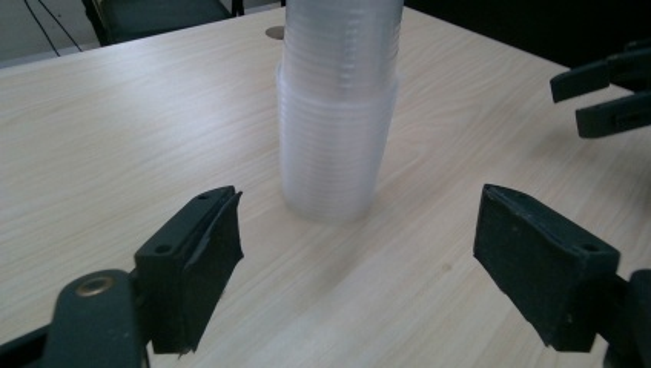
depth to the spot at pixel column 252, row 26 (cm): 47.1
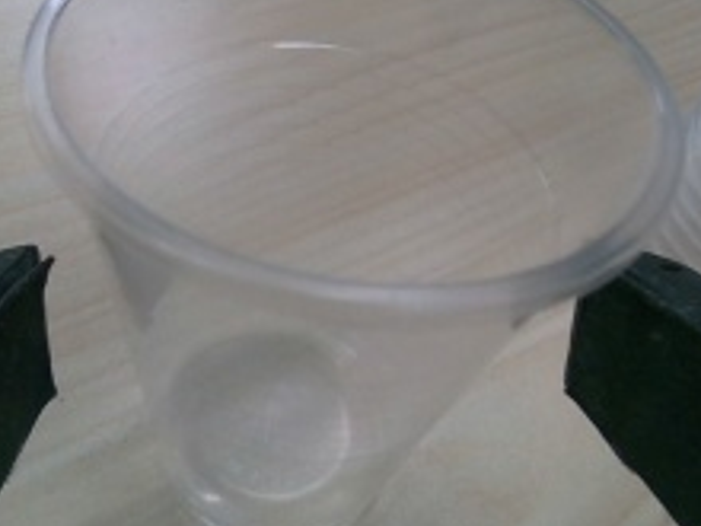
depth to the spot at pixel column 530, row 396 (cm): 16.6
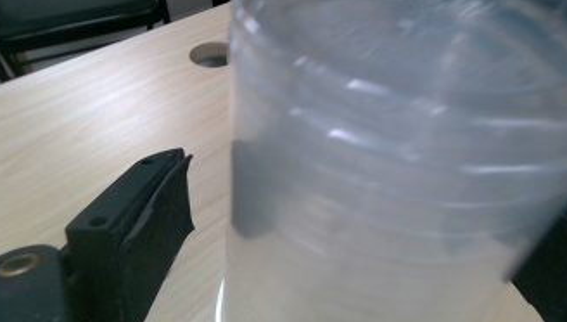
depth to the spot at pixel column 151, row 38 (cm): 39.3
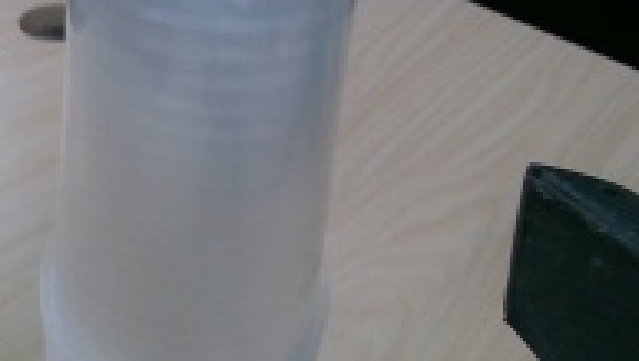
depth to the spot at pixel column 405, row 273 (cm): 32.7
